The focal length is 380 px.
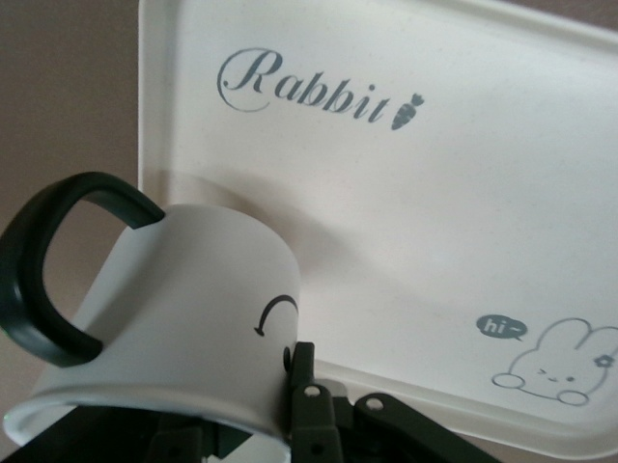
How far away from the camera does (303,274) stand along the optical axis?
202 millimetres

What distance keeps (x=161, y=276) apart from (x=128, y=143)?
0.09 metres

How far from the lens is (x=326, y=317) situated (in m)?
0.21

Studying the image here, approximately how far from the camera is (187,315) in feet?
0.37

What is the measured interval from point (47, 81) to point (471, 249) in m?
0.21

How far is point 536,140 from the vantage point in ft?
0.50

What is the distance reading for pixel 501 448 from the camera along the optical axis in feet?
0.82

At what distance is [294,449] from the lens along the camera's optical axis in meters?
0.09

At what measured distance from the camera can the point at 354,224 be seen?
18.3 cm

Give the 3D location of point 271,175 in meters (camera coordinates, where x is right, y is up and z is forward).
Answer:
(-0.019, 0.029, 0.177)

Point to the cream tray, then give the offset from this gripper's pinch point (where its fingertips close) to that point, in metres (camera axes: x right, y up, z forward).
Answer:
(435, 212), offset (0.068, 0.073, 0.010)

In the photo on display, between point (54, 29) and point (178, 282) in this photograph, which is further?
point (54, 29)

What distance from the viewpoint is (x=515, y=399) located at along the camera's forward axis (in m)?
0.23

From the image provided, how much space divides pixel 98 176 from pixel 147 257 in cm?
3.0

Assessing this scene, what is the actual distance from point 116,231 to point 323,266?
0.12 meters

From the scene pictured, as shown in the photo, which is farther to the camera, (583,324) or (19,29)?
(583,324)

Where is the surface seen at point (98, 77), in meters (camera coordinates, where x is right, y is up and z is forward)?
(-0.097, 0.072, 0.168)

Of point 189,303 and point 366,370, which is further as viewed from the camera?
point 366,370

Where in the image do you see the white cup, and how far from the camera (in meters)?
[184,318], 0.111 meters
